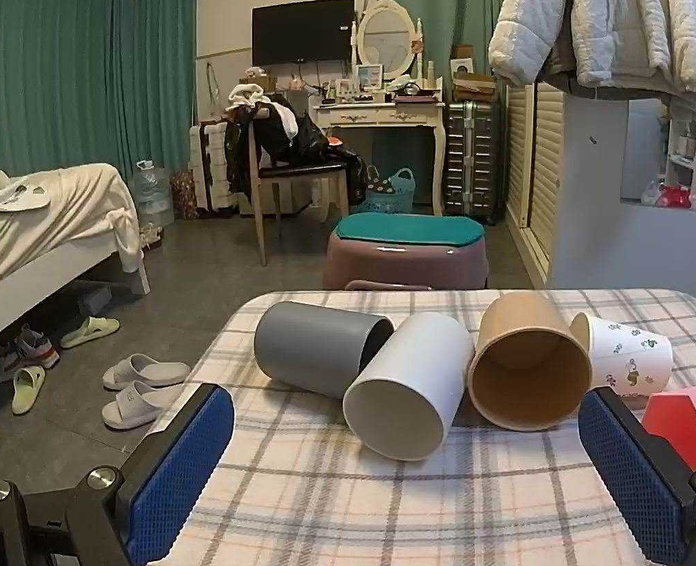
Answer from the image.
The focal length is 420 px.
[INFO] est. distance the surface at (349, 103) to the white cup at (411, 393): 243.1 centimetres
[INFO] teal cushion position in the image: (410, 229)
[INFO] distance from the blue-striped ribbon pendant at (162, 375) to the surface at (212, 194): not visible
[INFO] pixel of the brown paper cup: (528, 366)
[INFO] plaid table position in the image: (421, 520)
